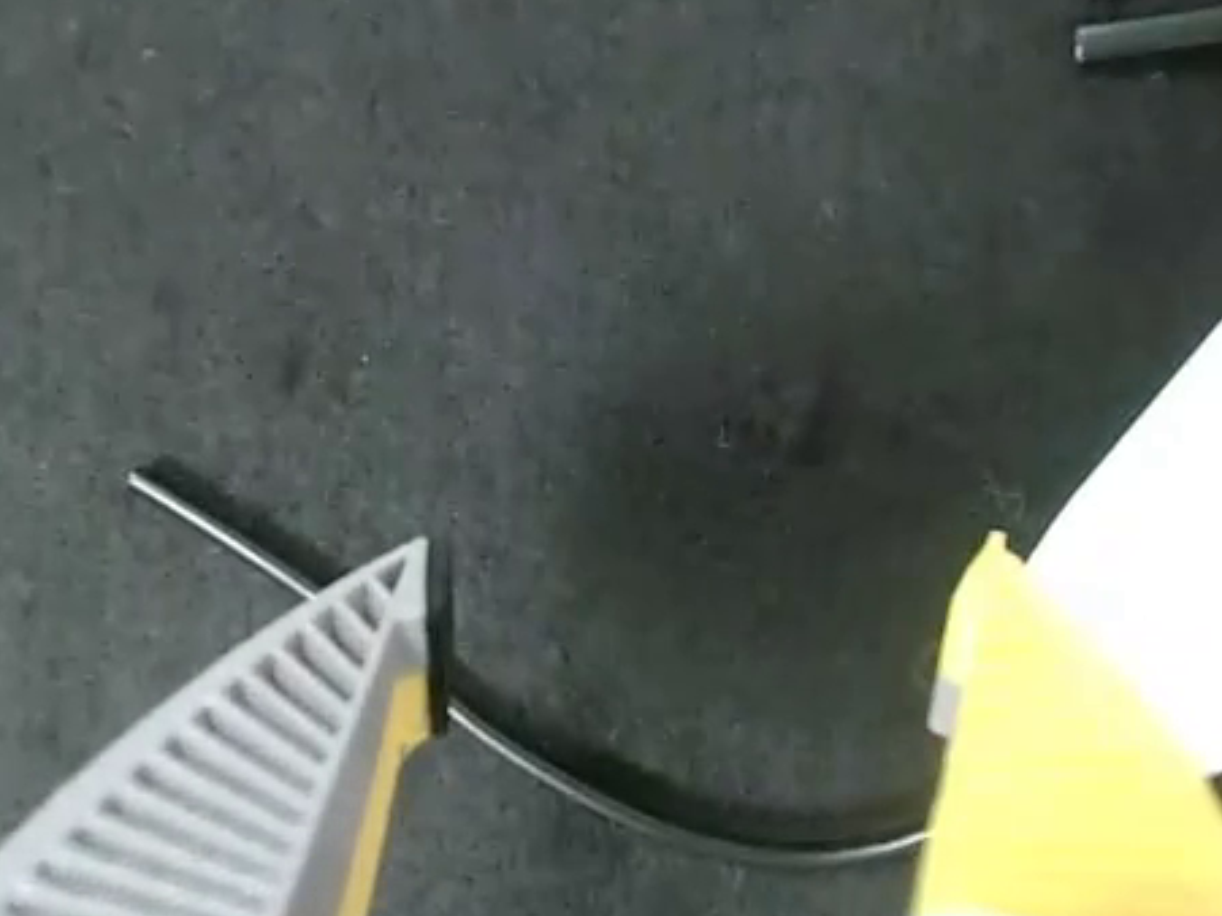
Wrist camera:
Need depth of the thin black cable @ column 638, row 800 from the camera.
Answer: 15.9 centimeters
